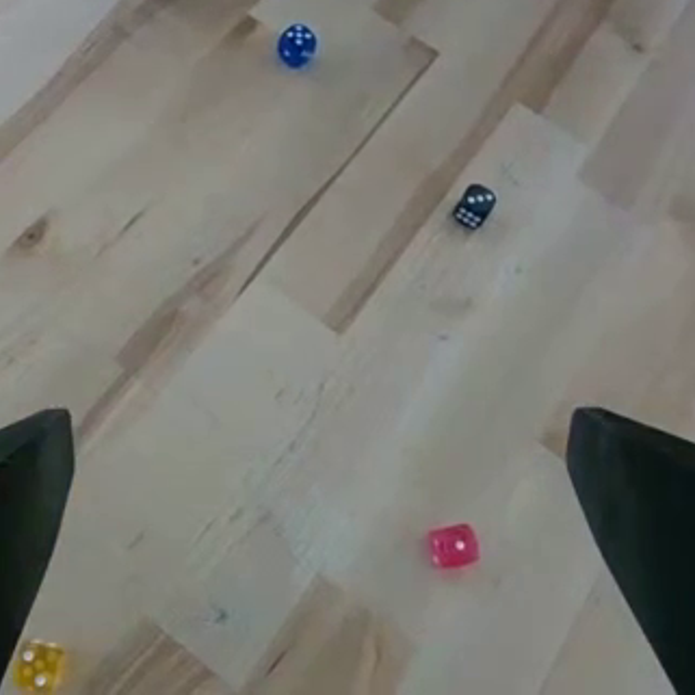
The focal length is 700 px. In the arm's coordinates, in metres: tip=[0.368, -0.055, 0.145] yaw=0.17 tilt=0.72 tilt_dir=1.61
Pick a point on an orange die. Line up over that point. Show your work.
Orange die: at (42, 654)
Where the gripper would land: (244, 519)
Error right in the image ~ -0.068 m
Error up in the image ~ -0.044 m
Image right, in the arm's axes = (cos(yaw), sin(yaw)) = (cos(0.17), sin(0.17)) = (0.986, 0.169)
Image up, in the arm's axes = (-sin(yaw), cos(yaw)) = (-0.169, 0.986)
Move = error right * image right + error up * image up = -0.068 * (0.986, 0.169) + (-0.044) * (-0.169, 0.986) = (-0.060, -0.055) m
Target = tip + move = (0.368, -0.055) + (-0.060, -0.055) = (0.308, -0.110) m
Distance to move = sqrt((-0.060)**2 + (-0.055)**2) = 0.081 m
Lined up before moving (within 0.02 m)? 0.081 >= 0.02, so no
